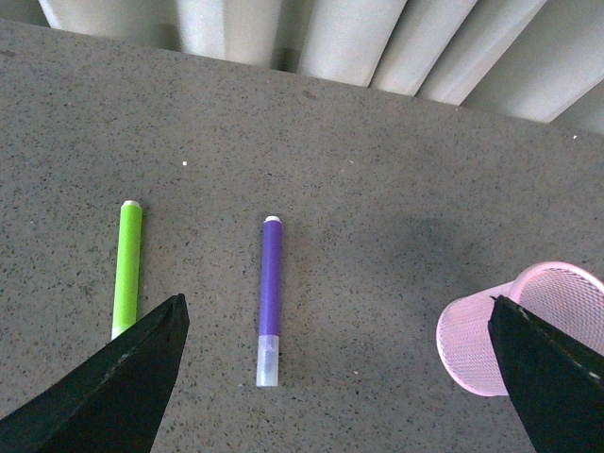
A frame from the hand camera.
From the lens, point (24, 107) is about 32 centimetres away.
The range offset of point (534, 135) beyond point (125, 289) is 18 centimetres.
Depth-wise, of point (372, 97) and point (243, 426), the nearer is point (243, 426).
